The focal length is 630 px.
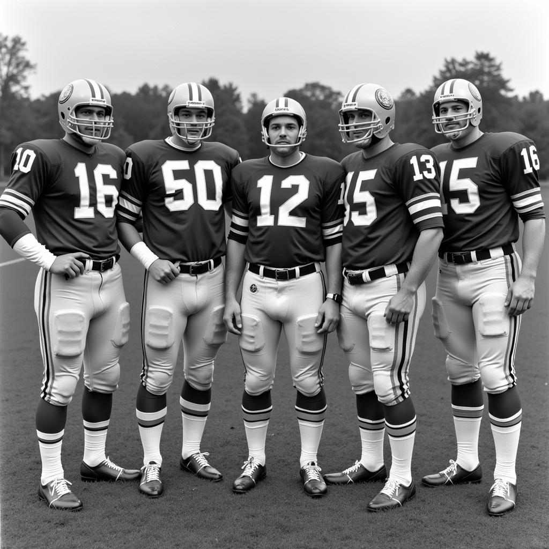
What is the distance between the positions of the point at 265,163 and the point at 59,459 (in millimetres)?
2453

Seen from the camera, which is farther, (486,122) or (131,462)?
(486,122)

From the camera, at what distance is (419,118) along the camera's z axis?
70.2 m

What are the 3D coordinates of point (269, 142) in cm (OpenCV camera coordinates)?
(-3, -90, 432)

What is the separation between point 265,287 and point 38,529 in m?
2.03

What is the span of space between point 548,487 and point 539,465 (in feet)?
1.16

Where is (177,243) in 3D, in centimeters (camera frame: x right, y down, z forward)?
(-68, -21, 438)

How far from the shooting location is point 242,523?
12.5 ft

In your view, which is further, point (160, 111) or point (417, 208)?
point (160, 111)

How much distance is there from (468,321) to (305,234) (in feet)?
4.13

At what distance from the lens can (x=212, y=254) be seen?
176 inches

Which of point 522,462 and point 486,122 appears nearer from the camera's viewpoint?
point 522,462

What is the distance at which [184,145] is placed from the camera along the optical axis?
177 inches

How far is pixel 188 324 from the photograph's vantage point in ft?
14.9

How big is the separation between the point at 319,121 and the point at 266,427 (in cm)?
7091

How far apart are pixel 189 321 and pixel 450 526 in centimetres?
218

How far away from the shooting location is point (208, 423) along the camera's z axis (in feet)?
18.1

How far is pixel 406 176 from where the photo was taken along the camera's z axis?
397cm

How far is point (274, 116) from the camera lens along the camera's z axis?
14.0 ft

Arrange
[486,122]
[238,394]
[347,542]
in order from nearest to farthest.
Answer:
[347,542]
[238,394]
[486,122]

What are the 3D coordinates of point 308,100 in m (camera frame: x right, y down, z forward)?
(4.22, -21.91, 79.31)

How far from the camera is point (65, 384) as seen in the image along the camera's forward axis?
13.6 ft

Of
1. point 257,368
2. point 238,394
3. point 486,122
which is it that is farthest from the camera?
point 486,122
